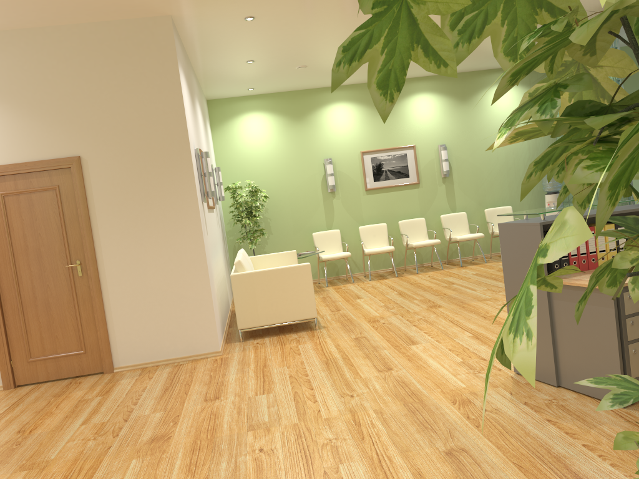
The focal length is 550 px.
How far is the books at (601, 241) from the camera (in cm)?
375.5
